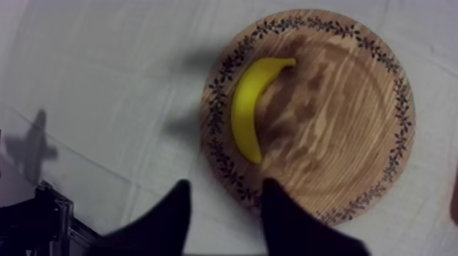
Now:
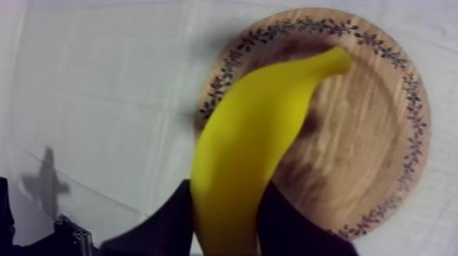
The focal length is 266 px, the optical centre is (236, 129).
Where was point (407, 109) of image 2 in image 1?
[395, 108]
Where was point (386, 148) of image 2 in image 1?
[374, 140]
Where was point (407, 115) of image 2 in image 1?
[395, 113]
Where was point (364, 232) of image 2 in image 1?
[350, 217]
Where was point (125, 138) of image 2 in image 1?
[128, 106]
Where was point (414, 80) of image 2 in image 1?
[403, 83]
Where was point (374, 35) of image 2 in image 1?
[372, 41]
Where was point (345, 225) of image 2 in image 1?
[334, 209]
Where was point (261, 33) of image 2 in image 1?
[274, 24]
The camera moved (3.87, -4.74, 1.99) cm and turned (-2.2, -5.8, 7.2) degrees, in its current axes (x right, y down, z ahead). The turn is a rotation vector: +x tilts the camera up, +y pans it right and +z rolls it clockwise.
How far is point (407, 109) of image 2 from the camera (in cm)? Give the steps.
Match in image 1: (395, 108)
Lens distortion: too large to triangulate
Depth by eye ≈ 28.0 cm
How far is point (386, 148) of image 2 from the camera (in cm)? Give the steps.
Match in image 1: (374, 140)
Lens distortion: too large to triangulate
Depth by eye ≈ 29.5 cm
